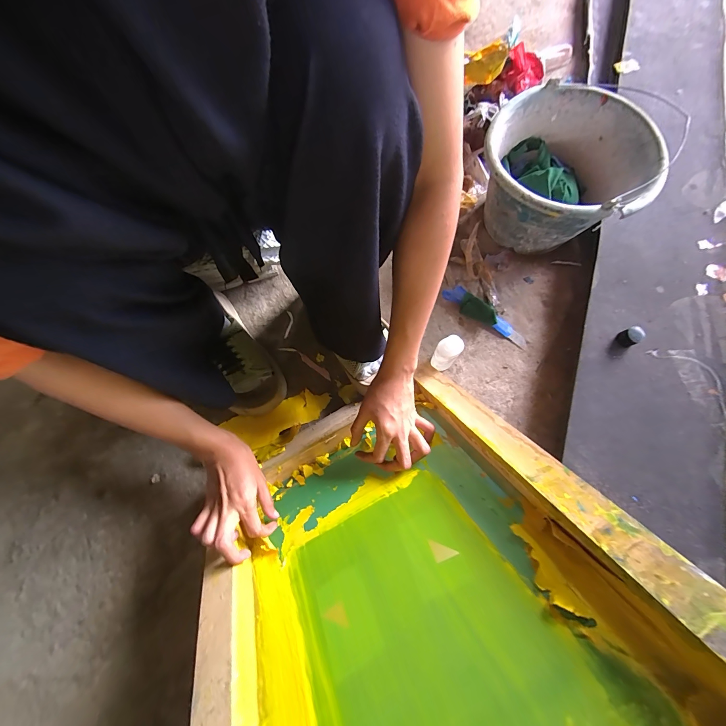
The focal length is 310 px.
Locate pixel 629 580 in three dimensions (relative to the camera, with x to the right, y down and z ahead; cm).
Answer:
(18.7, 15.3, 21.8)

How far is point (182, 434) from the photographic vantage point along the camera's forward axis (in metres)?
0.35

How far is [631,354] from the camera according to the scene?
461mm

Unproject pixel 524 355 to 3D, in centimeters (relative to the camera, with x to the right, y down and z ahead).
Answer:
(27.1, -1.3, 51.9)

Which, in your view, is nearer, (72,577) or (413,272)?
(413,272)

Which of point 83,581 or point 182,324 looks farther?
point 83,581

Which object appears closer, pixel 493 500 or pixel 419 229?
pixel 419 229

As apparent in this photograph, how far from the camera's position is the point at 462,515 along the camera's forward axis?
1.064 ft

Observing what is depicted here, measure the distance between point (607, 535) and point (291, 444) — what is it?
36.7 centimetres

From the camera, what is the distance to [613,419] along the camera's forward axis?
0.44m

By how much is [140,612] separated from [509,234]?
0.83 m

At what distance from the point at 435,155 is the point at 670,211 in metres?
0.55

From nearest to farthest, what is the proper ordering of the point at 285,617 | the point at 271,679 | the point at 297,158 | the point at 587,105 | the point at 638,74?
the point at 297,158 → the point at 271,679 → the point at 285,617 → the point at 587,105 → the point at 638,74

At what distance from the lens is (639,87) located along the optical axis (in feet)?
2.00

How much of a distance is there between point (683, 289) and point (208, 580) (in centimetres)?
76.6

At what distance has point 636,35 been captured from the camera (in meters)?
0.65

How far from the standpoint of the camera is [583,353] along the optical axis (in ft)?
1.51

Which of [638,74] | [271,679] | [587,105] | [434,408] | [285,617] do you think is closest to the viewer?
[271,679]

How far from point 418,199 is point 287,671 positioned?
1.432ft

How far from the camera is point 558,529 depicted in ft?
0.90

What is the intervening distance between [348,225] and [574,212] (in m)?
0.37

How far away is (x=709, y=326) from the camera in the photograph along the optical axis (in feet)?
1.53

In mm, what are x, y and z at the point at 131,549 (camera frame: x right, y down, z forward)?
(-349, 281, 466)
